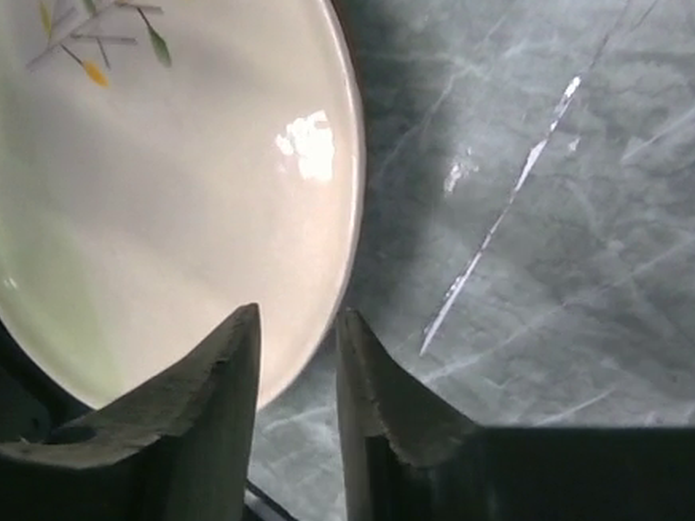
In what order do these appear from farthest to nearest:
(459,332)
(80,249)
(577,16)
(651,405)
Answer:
(80,249), (459,332), (651,405), (577,16)

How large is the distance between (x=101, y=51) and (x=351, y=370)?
0.544ft

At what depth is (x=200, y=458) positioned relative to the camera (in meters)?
0.084

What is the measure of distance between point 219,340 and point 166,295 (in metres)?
0.122

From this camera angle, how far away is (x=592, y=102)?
0.583ft

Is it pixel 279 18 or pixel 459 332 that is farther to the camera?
pixel 459 332

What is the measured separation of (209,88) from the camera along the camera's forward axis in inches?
7.84

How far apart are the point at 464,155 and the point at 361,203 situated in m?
0.044

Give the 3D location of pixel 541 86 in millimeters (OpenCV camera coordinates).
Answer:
(56, -50, 182)

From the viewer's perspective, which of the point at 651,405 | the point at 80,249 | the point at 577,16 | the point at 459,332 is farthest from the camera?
the point at 80,249

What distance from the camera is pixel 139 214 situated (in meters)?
0.228

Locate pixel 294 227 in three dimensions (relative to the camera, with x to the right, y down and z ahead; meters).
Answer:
(-0.017, -0.011, 0.197)

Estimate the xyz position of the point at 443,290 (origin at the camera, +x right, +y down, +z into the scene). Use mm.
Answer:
(32, 10, 214)

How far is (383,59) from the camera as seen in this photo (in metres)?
0.200

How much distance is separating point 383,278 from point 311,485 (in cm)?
10.2

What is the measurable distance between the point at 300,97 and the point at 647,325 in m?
0.123

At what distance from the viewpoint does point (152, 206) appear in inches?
8.82

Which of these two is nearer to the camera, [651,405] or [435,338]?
[651,405]

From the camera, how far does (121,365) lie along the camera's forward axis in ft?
0.823

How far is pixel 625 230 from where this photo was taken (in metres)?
0.183

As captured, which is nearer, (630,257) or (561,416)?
(630,257)

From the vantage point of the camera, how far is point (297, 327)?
202 millimetres

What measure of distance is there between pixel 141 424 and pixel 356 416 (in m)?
0.029
